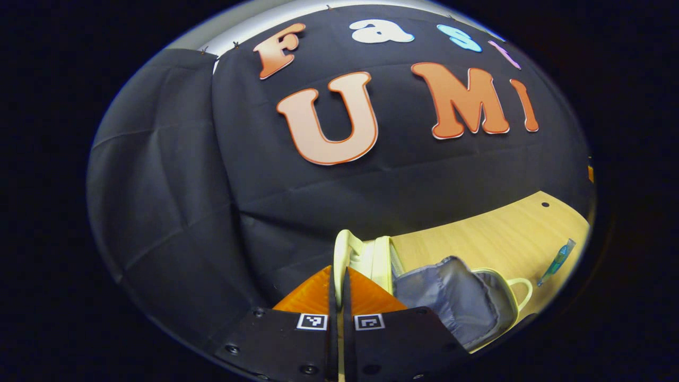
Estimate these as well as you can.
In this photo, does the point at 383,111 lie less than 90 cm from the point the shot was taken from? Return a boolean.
True
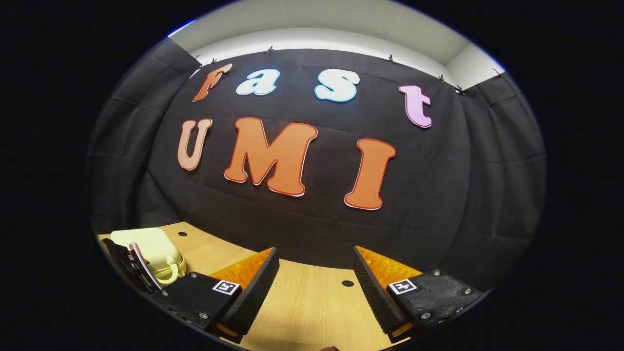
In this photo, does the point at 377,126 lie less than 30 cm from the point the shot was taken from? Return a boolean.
False
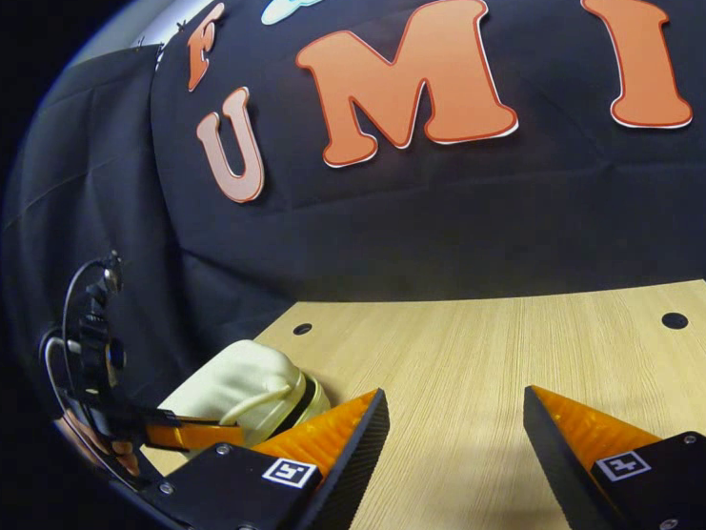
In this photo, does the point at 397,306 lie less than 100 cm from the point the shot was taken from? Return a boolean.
True
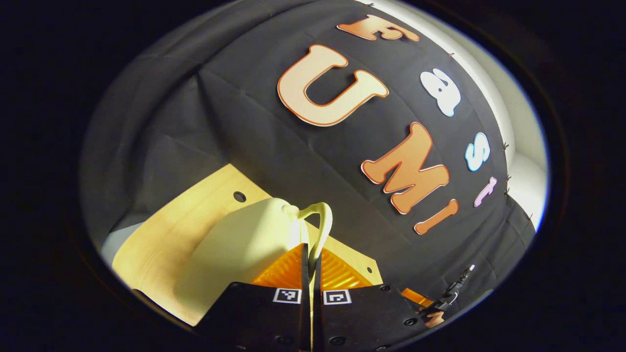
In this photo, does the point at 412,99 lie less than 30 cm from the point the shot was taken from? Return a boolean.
False
